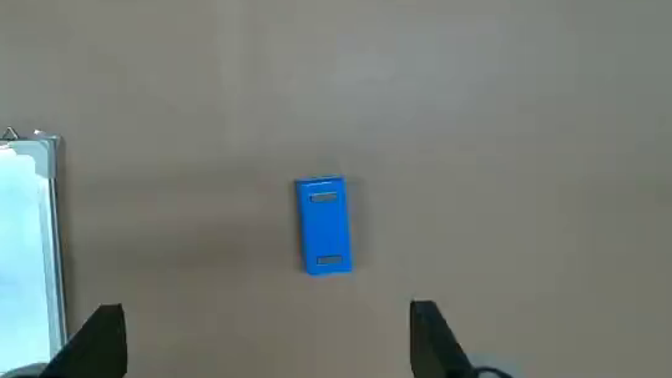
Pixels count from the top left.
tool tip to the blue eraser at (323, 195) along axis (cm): 38
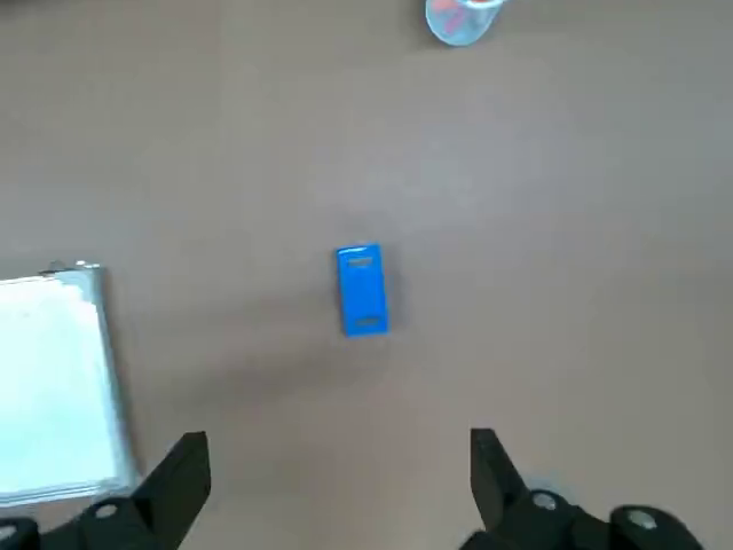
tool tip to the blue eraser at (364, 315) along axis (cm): 38
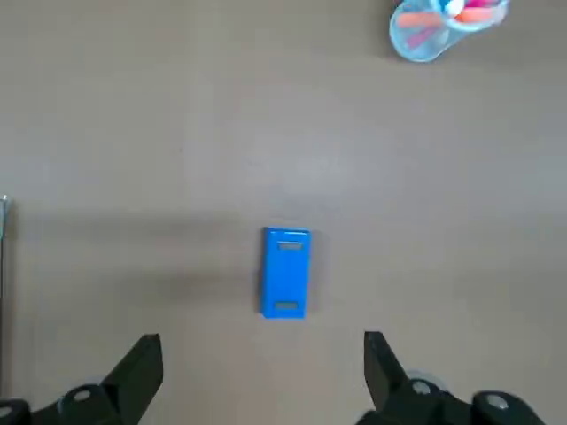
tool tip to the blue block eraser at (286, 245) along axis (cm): 25
